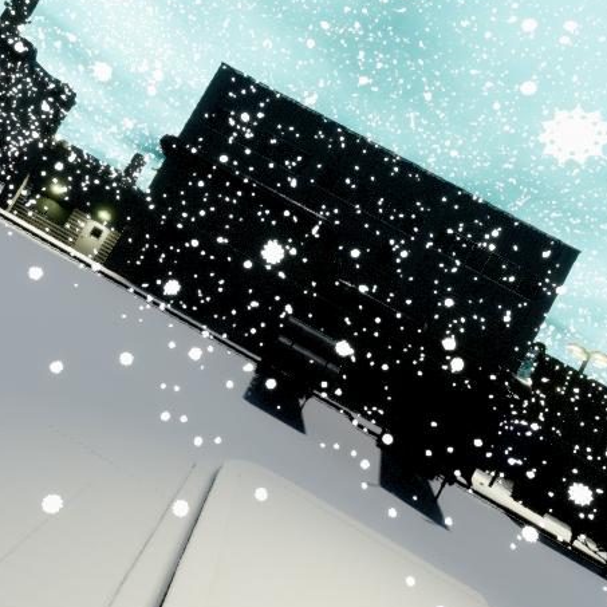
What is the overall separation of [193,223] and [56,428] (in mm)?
21585

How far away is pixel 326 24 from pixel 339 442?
13.1 metres

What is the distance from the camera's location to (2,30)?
1736 inches

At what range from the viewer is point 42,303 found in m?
11.5

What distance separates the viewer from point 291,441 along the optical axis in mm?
12392

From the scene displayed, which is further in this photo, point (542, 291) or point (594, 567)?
point (542, 291)

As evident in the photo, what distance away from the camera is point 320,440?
578 inches

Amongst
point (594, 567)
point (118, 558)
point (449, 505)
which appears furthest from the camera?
point (594, 567)

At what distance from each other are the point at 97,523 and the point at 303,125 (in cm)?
2603

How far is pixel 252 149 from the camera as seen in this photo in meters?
26.6

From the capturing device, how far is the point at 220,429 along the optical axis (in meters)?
9.89

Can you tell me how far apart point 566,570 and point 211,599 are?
701 inches

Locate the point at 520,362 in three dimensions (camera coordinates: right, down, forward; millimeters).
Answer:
(12749, 3404, 26619)

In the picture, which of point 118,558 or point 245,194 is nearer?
point 118,558

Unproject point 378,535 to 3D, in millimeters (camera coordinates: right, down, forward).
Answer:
(1349, 4253, 8251)

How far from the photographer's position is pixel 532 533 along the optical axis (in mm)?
3831

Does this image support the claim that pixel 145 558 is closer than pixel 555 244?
Yes

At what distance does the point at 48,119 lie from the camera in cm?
5875

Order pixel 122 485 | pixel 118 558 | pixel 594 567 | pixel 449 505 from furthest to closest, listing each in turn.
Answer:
pixel 594 567, pixel 449 505, pixel 122 485, pixel 118 558

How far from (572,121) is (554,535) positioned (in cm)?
2630

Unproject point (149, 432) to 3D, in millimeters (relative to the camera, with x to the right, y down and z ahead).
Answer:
(-2761, 2270, 7560)

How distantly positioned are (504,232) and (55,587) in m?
28.3

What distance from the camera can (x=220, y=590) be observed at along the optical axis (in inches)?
171
